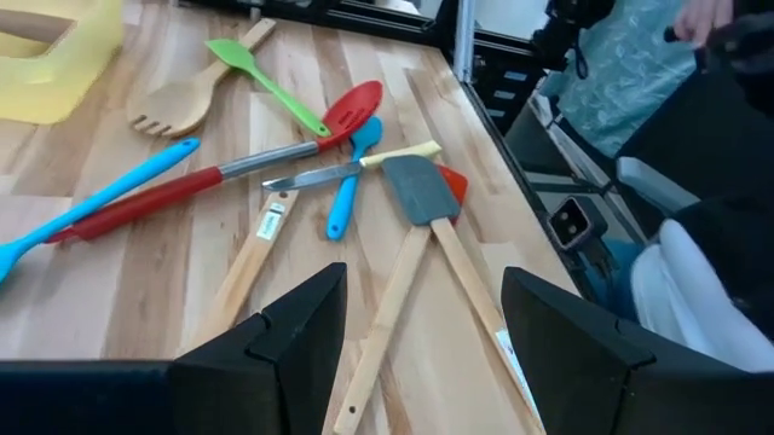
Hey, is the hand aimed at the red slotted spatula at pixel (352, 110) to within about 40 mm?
nope
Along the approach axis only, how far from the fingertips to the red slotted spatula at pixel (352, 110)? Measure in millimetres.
361 mm
